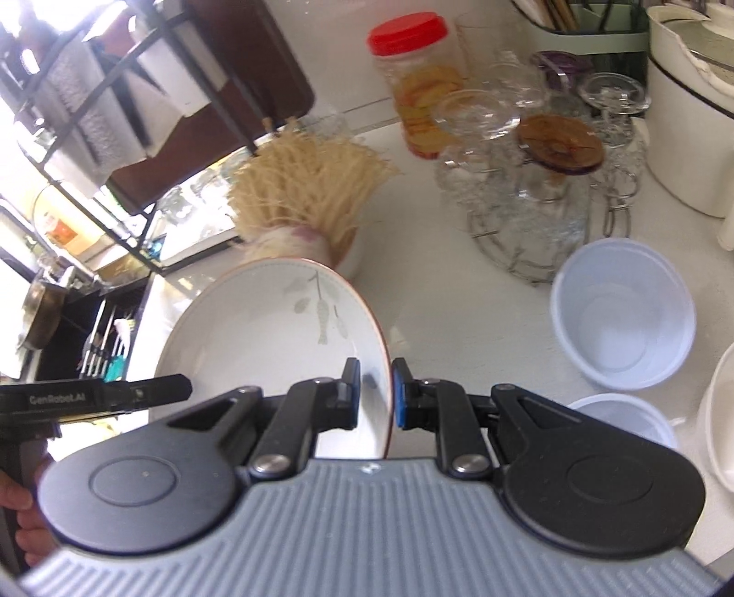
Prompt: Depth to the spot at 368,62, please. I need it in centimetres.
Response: 38.8 centimetres.

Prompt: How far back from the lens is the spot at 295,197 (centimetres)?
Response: 29.5 centimetres.

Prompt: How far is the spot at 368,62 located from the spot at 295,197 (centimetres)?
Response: 24.6 centimetres.

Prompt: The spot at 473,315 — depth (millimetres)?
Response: 283 millimetres.

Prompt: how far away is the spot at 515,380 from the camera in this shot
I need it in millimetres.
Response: 240 millimetres.

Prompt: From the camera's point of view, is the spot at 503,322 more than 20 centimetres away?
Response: Yes.

